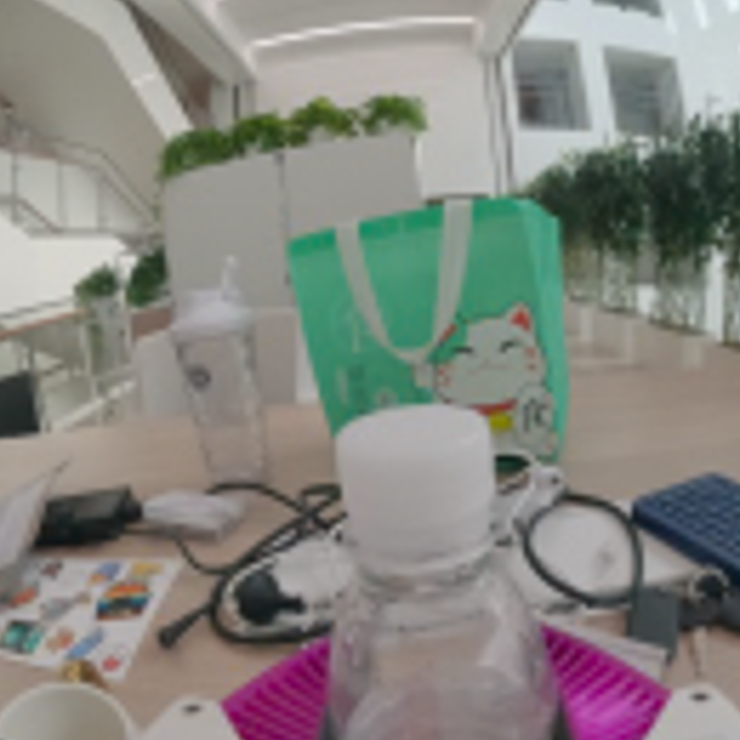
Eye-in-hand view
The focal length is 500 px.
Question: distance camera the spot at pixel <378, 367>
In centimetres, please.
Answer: ~48.8 cm

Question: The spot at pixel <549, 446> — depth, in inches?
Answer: ~17.7 in

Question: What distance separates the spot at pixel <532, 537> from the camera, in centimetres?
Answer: ~33.0 cm

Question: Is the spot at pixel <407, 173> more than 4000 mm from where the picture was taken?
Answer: no

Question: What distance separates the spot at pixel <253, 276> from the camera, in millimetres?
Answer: ~2817 mm

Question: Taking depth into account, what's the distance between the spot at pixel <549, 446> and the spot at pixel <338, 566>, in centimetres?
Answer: ~23.7 cm

